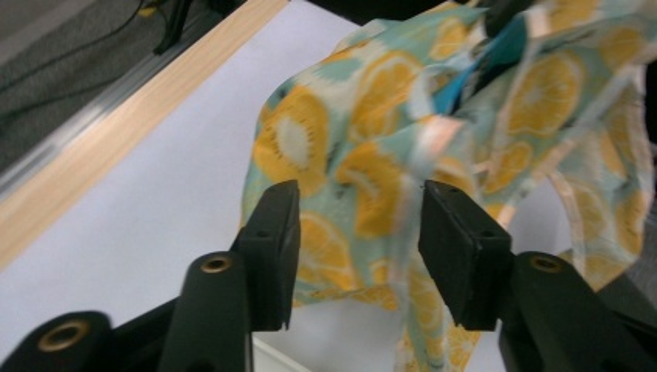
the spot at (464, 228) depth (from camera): 7.6 cm.
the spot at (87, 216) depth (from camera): 33.4 cm.
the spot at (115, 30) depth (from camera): 127.7 cm.
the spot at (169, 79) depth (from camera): 43.7 cm.
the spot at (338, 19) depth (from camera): 51.8 cm.
